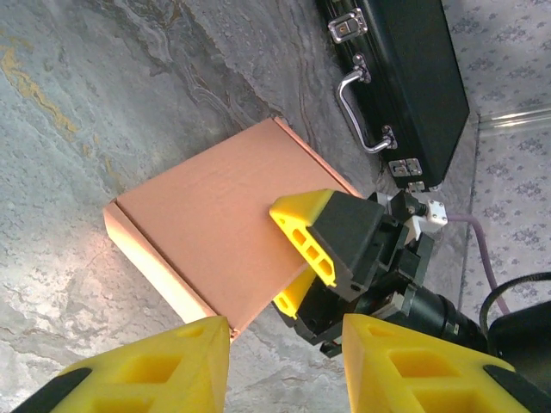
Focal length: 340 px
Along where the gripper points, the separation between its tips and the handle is 13.5 in.
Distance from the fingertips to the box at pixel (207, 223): 4.7 in.
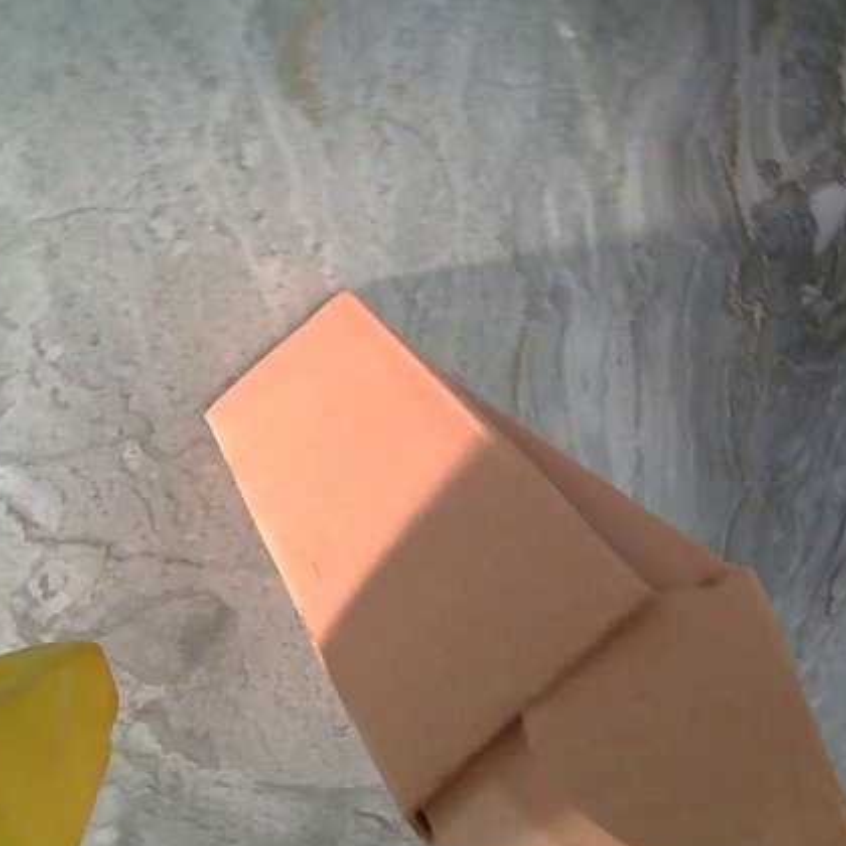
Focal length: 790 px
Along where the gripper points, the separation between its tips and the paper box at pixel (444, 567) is 0.8 in.
